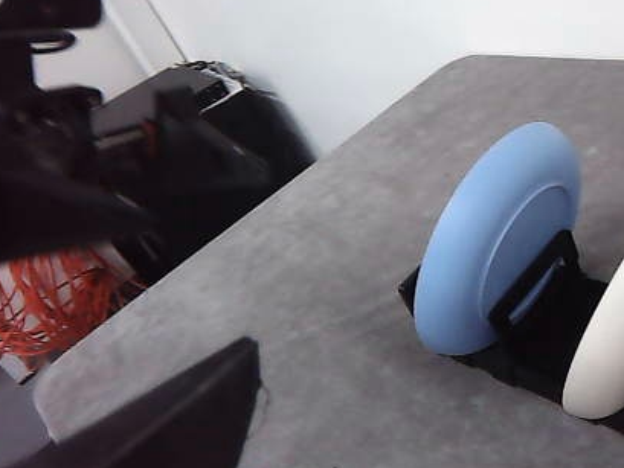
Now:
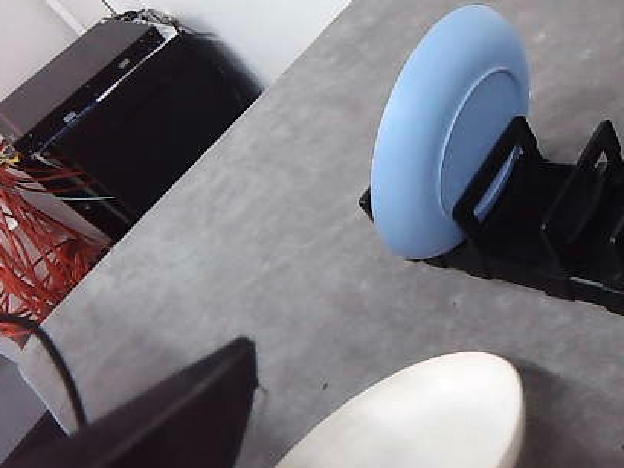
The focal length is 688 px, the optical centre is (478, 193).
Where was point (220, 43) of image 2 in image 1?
[280, 104]
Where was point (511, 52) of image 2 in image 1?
[569, 170]
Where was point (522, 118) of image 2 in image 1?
[568, 231]
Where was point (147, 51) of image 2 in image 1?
[211, 101]
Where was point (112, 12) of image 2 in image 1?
[183, 59]
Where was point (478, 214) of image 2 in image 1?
[512, 318]
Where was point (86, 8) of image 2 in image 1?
[159, 51]
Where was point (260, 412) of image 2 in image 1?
out of view
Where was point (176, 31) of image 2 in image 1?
[241, 86]
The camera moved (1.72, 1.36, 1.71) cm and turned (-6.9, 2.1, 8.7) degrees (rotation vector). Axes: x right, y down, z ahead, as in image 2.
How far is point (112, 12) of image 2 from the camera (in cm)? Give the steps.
In image 1: (183, 59)
Lens distortion: small
Without the rotation = (183, 59) rotated by (6.9, -2.1, -8.7) degrees = (120, 19)
Parallax in x = 120 − 112 = 8 px, too small to triangulate
Estimated depth ≈ 195.5 cm
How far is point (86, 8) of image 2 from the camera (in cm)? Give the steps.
In image 1: (159, 51)
Lens distortion: small
Without the rotation = (159, 51) rotated by (6.9, -2.1, -8.7) degrees = (93, 14)
Parallax in x = 93 − 86 = 7 px, too small to triangulate
Estimated depth ≈ 196.8 cm
